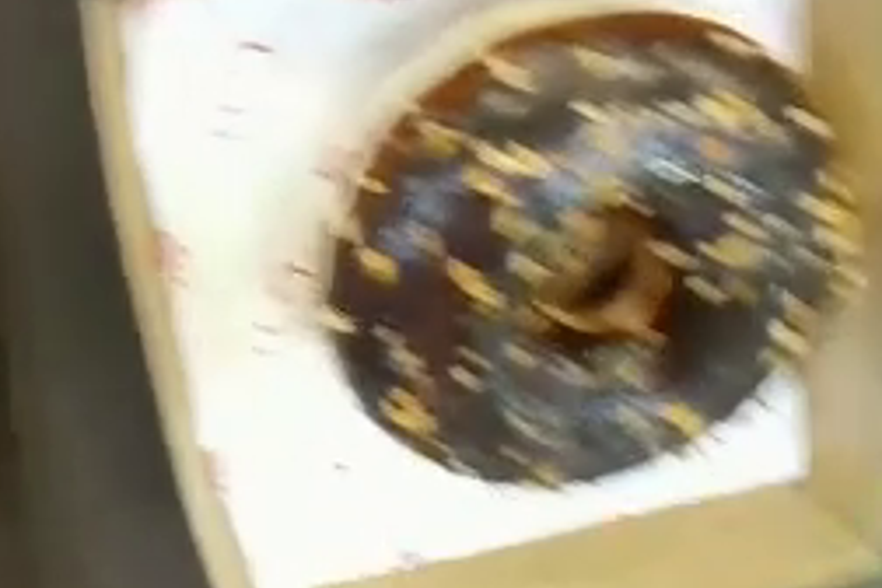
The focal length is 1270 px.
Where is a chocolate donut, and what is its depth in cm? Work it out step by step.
Pixel: (600, 229)
Opposite edges: (361, 402), (804, 95)
Apparent size = sqrt((804 - 361)**2 + (402 - 95)**2) = 539 px
Actual size ~ 8.9 cm
Distance = focal length * actual size / apparent size = 1270 * 8.9 / 539 = 21.0 cm
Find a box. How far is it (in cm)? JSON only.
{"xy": [764, 551], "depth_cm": 25.4}
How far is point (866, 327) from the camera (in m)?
0.234
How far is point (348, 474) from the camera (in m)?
0.247
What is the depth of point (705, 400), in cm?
22.3
